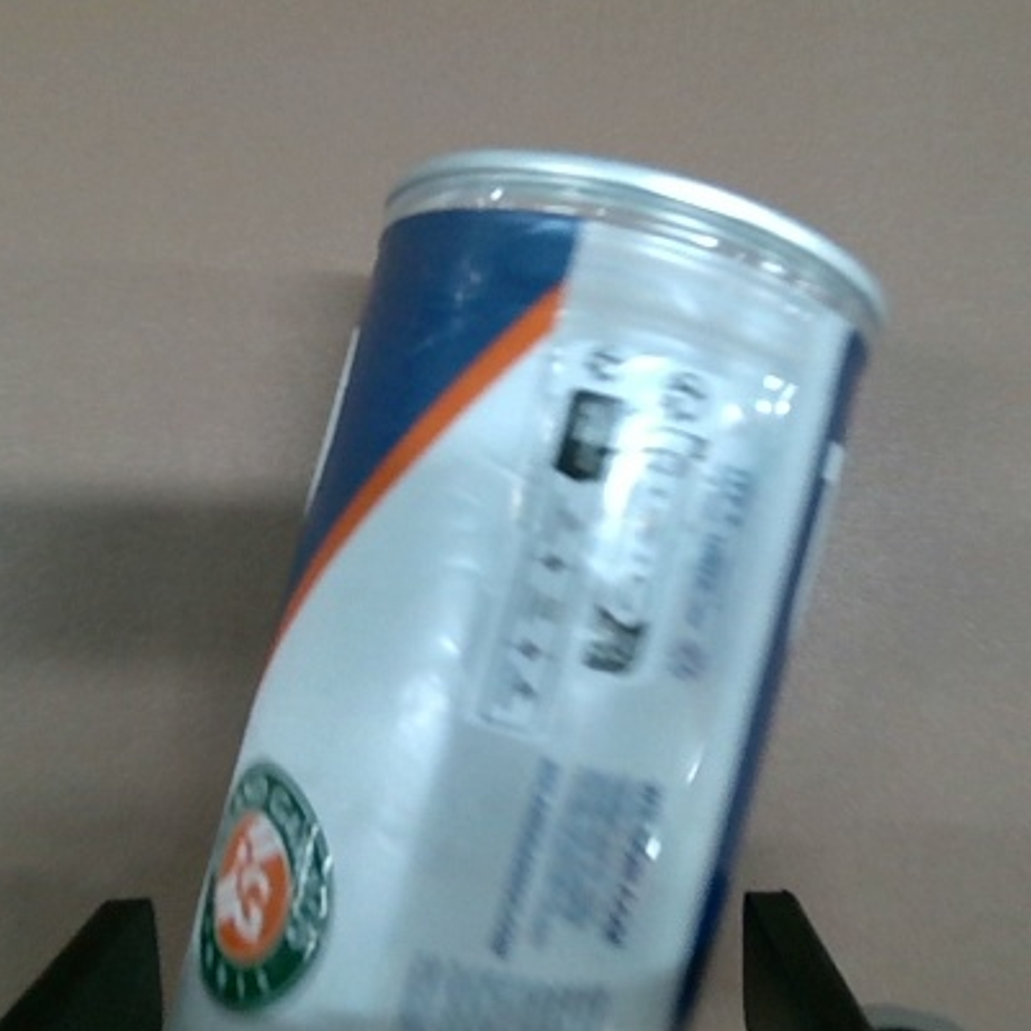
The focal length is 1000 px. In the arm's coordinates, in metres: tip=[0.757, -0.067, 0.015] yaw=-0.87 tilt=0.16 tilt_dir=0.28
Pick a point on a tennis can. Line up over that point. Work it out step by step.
Tennis can: pixel (538, 754)
Where the gripper would land: (452, 913)
Gap right in the picture ~ 0.011 m
Gap up in the picture ~ 0.034 m
Picture right, in the arm's axes = (cos(yaw), sin(yaw)) = (cos(-0.87), sin(-0.87)) = (0.645, -0.764)
Picture up, in the arm's axes = (-sin(yaw), cos(yaw)) = (0.764, 0.645)
Move = gap right * picture right + gap up * picture up = 0.011 * (0.645, -0.764) + 0.034 * (0.764, 0.645) = (0.033, 0.014) m
Goal = tip + move = (0.757, -0.067) + (0.033, 0.014) = (0.790, -0.053) m
Distance to move = sqrt(0.033**2 + 0.014**2) = 0.036 m
Already lined up (within 0.02 m)? 0.036 >= 0.02, so no
